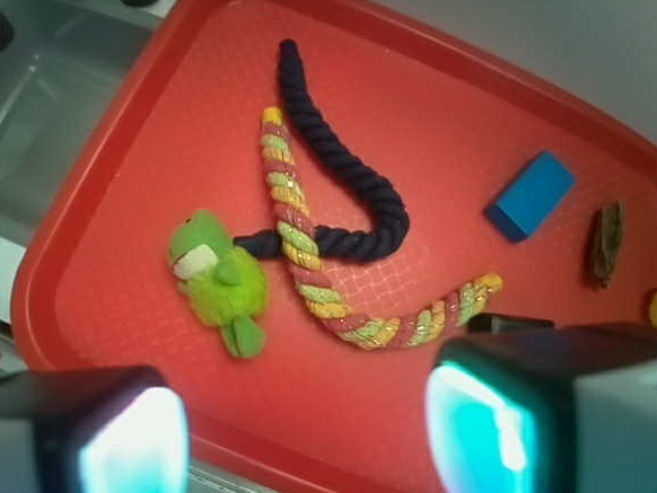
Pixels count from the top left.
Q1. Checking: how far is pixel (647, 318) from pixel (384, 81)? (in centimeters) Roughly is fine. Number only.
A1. 23

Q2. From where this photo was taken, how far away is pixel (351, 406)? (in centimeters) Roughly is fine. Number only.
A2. 19

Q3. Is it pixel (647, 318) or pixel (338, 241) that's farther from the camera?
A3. pixel (647, 318)

